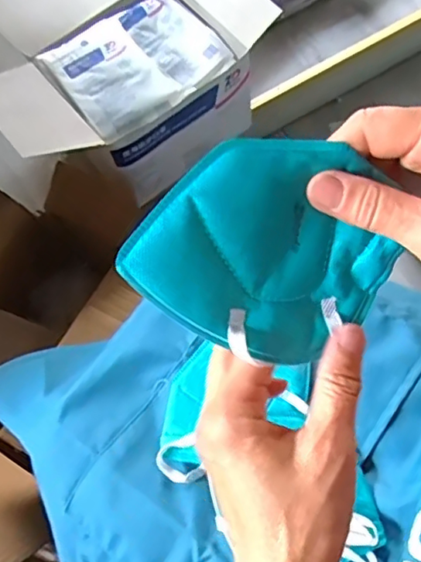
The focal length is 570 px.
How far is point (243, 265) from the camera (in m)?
0.26
